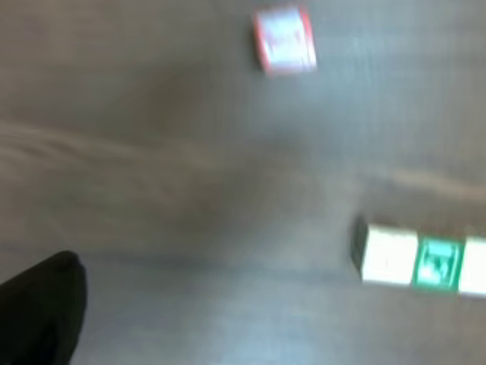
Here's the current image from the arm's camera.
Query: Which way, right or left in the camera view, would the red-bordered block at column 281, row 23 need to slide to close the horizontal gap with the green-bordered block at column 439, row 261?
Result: right
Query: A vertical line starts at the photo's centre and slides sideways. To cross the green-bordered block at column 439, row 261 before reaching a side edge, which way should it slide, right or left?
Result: right
